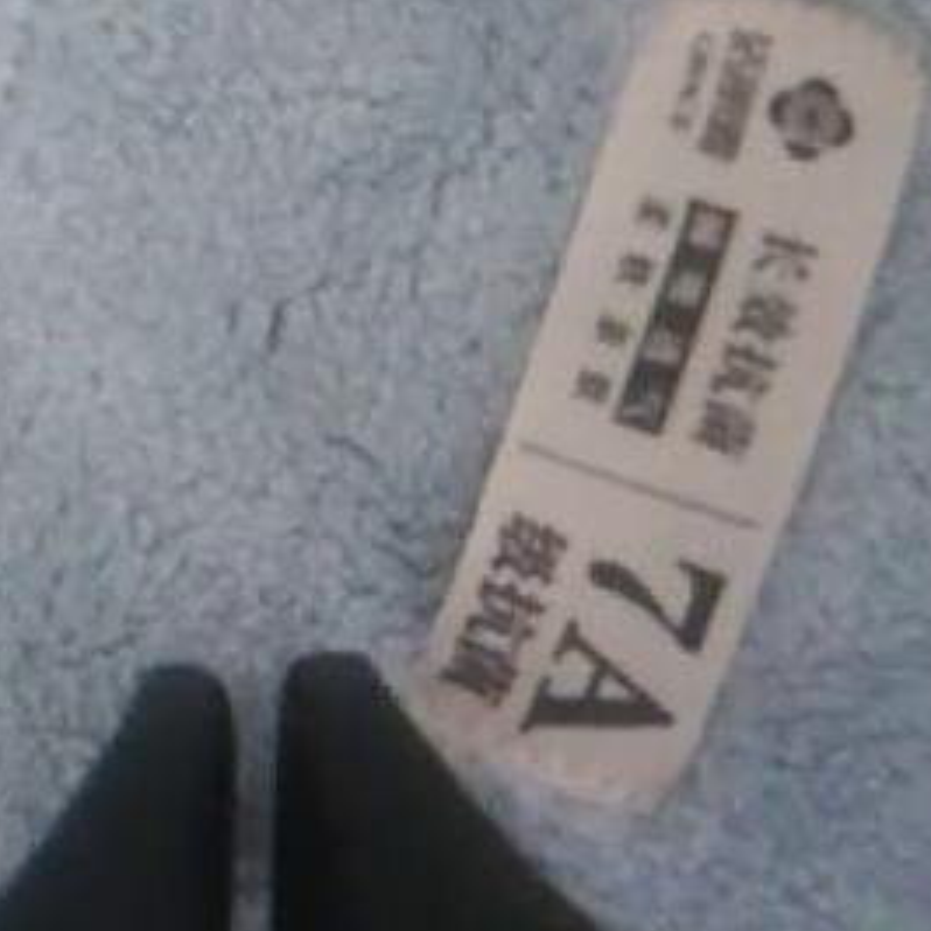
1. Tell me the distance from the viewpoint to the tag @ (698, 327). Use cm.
approximately 13 cm
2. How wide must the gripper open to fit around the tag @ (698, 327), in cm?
approximately 2 cm
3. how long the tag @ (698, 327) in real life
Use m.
approximately 0.06 m
